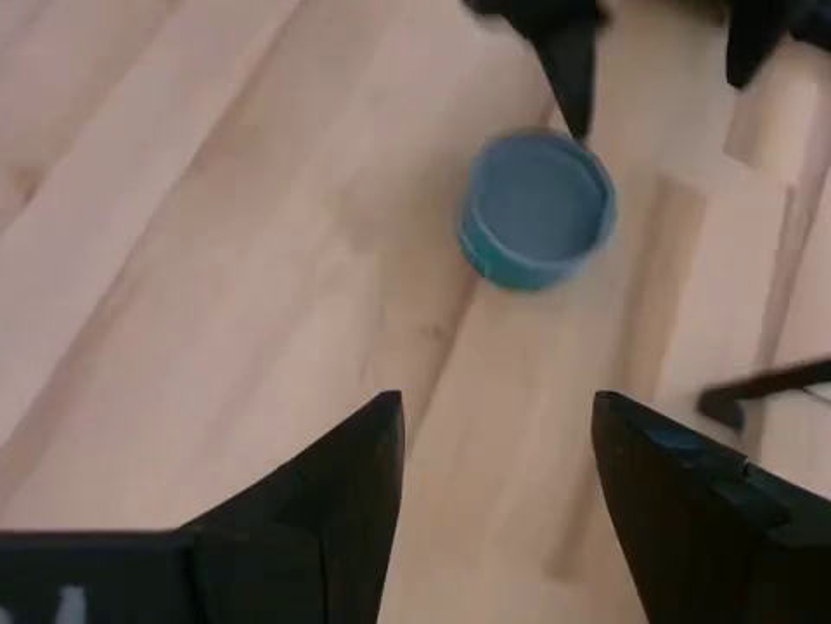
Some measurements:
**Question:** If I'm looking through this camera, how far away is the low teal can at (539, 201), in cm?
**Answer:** about 24.5 centimeters

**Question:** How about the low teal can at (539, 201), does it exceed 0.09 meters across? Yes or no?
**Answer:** no

